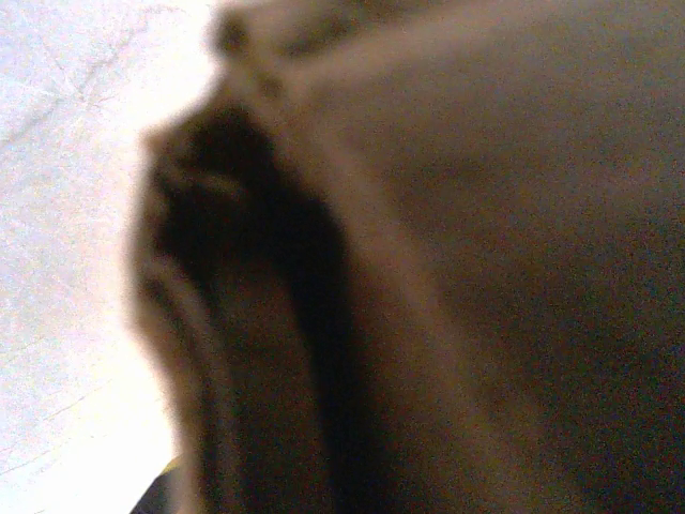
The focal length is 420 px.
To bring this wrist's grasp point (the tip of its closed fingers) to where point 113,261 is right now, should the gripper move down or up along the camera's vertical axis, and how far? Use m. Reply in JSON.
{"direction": "up", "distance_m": 0.034}

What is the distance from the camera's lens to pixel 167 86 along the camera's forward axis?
212mm

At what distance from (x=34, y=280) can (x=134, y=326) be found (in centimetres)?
4.9

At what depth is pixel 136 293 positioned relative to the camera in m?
0.207

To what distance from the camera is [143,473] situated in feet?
0.712

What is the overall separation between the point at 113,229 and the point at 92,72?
2.80 inches

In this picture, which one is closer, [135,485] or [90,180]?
[90,180]

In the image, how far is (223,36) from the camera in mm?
234

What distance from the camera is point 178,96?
217mm

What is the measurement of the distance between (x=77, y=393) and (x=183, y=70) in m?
0.167

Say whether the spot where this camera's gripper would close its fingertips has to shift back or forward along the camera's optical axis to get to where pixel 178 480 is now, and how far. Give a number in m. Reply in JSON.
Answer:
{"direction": "back", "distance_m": 0.034}

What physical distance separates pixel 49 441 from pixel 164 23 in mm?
205

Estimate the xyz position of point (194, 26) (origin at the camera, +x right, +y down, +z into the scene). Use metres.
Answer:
(-0.075, -0.123, 0.220)

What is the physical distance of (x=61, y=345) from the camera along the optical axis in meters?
0.186

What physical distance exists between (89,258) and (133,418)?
0.275ft

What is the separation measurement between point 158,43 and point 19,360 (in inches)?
6.29

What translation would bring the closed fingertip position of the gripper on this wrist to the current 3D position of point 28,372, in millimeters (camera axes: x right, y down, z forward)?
(-132, 13, 84)

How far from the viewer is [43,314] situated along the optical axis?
7.07 inches

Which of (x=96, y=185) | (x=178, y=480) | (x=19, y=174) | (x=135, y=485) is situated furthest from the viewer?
(x=135, y=485)

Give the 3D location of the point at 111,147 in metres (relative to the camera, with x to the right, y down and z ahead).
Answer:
(-0.105, -0.052, 0.195)

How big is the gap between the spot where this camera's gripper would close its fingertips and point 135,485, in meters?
0.180

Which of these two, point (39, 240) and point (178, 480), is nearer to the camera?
point (178, 480)

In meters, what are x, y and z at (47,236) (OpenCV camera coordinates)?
(-0.124, -0.010, 0.179)

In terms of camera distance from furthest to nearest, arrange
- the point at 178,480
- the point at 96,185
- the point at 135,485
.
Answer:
the point at 135,485 → the point at 96,185 → the point at 178,480

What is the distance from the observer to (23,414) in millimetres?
177

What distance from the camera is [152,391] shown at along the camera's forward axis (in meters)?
0.217
